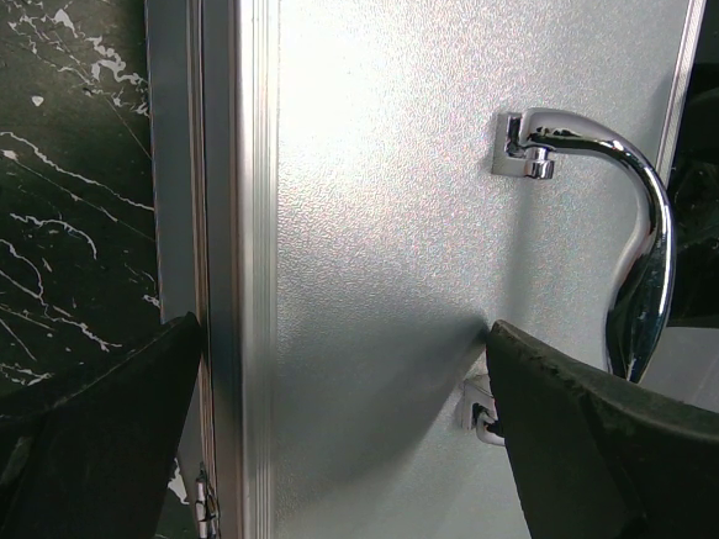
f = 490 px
Comparing how far the surface at (269, 115) and the surface at (706, 302) are from the camera, the farther is the surface at (706, 302).
The surface at (553, 184) is at a depth of 14.9 cm.
Depth-wise, of the surface at (577, 84) and the surface at (94, 40), the nearer is the surface at (577, 84).
Looking at the surface at (47, 201) and the surface at (653, 312), what sits nearer the lens is the surface at (653, 312).
